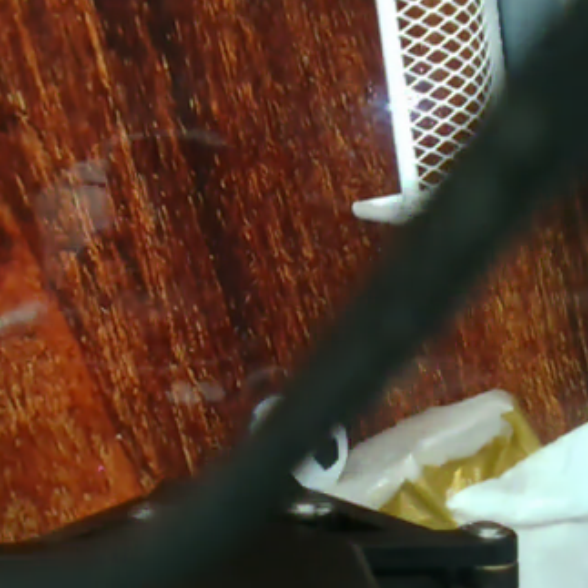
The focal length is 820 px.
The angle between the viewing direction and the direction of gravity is 15 degrees.
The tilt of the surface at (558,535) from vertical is 70 degrees.
